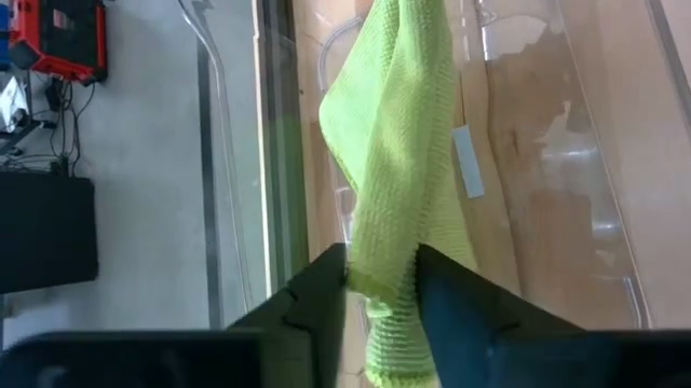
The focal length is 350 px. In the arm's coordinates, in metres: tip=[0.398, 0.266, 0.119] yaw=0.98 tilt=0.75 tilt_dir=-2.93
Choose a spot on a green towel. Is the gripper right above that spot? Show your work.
Green towel: at (411, 201)
Spot straight below the gripper: (380, 258)
Offset right in the picture ≈ 0.012 m
Offset up in the picture ≈ 0.016 m
Picture right, in the arm's axes = (cos(yaw), sin(yaw)) = (cos(0.98), sin(0.98)) = (0.557, 0.830)
Picture up, in the arm's axes = (-sin(yaw), cos(yaw)) = (-0.830, 0.557)
Move = offset right × picture right + offset up × picture up = 0.012 × (0.557, 0.830) + 0.016 × (-0.830, 0.557) = (-0.007, 0.019) m
New position = tip + move = (0.398, 0.266) + (-0.007, 0.019) = (0.391, 0.285) m
Length of the move = √((-0.007)² + 0.019²) = 0.02025 m
Lined up (within 0.02 m)? 0.02025 ≥ 0.02, so no
